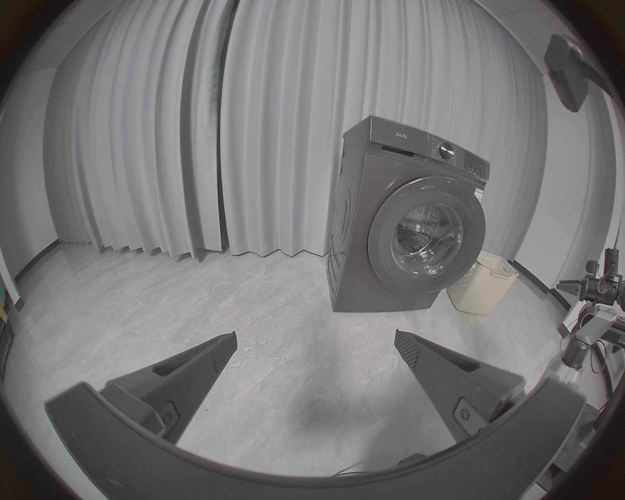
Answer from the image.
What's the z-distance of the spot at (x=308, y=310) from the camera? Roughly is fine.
Looks like 83 centimeters.
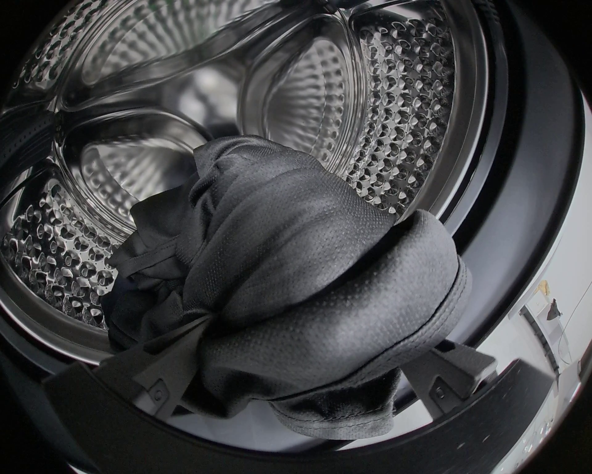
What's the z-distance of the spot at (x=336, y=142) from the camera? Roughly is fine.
Looks like 29 centimeters.
